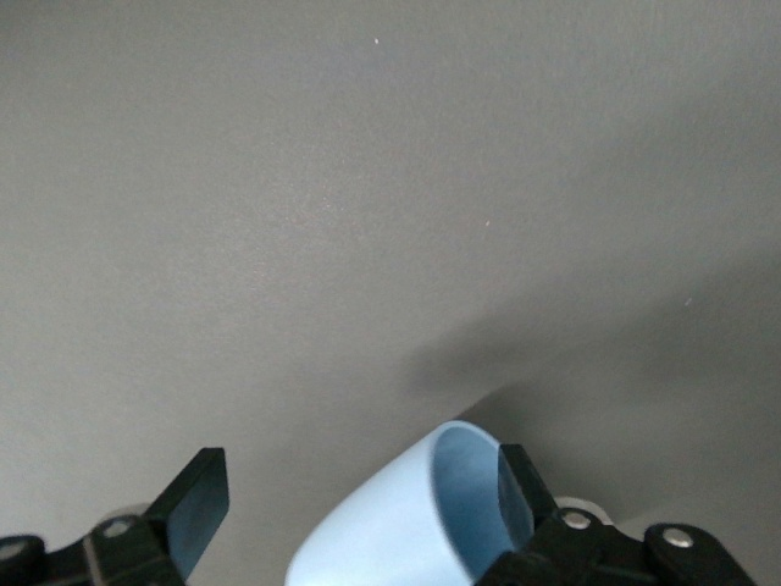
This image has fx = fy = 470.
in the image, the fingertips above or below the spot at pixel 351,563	Above
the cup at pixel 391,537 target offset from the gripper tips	Right: 0.4 inches, down: 0.7 inches, back: 0.3 inches
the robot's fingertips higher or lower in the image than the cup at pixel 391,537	Higher
